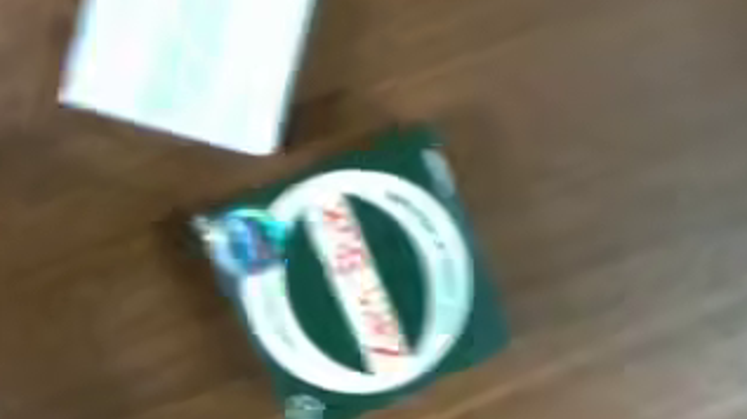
The span of the green box at pixel (342, 248) from edge to edge is six centimetres.
The distance from the camera to the green box at pixel (342, 248) comes out to nineteen centimetres.
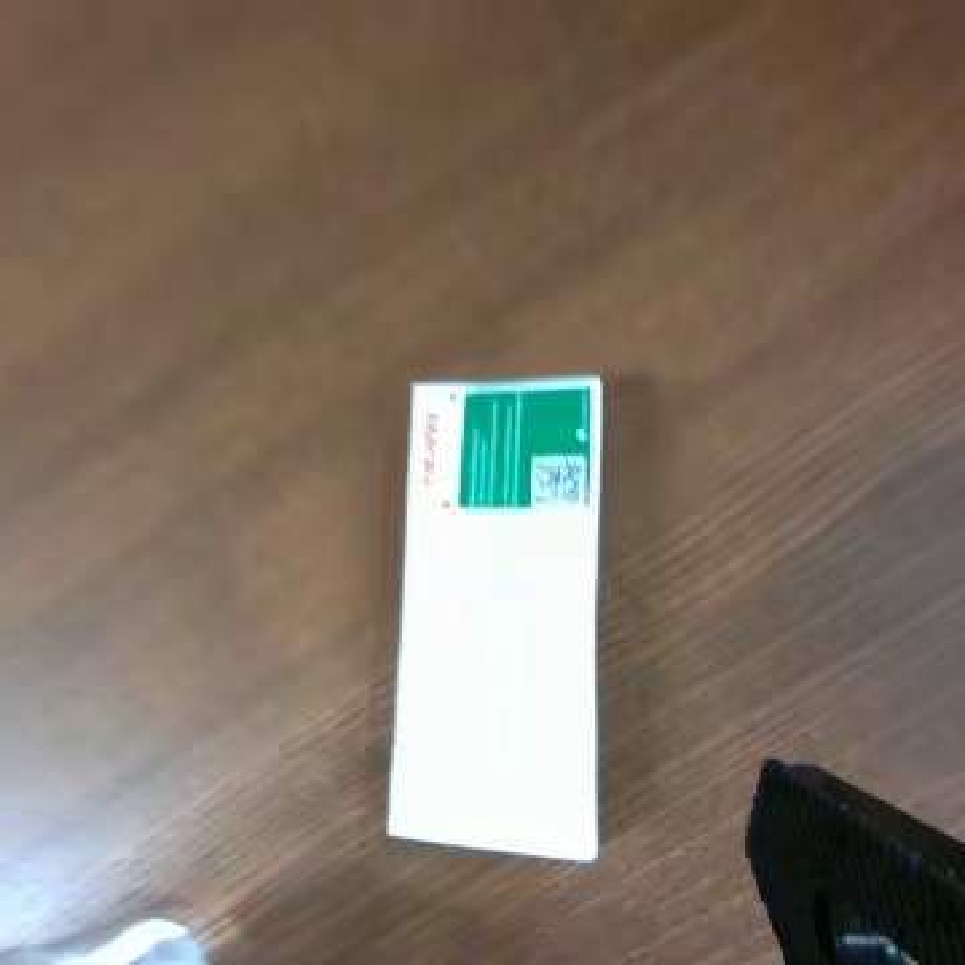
The span of the white box at pixel (491, 778) from edge to edge is five centimetres.
The distance from the camera to the white box at pixel (491, 778) comes out to twenty-one centimetres.
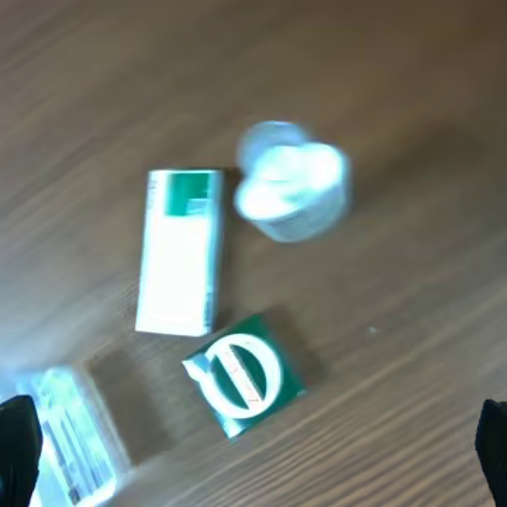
The span of the white-green box at pixel (182, 230) from edge to edge is five centimetres.
The distance from the camera to the white-green box at pixel (182, 230) comes out to thirty-three centimetres.
